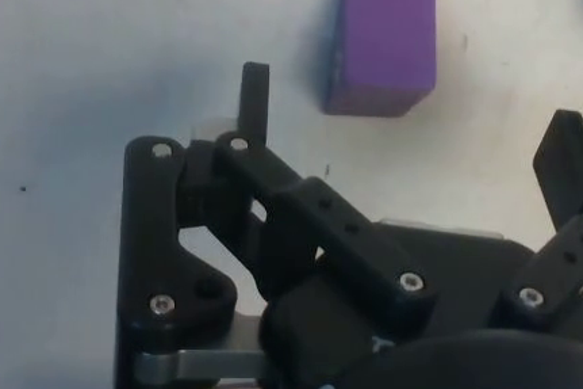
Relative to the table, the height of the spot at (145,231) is 13cm.
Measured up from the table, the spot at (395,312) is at 16cm.
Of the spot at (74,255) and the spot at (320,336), the spot at (74,255) is lower.
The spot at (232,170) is 11cm above the table.
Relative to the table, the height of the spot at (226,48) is 0cm.
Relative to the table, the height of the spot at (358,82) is 3cm.
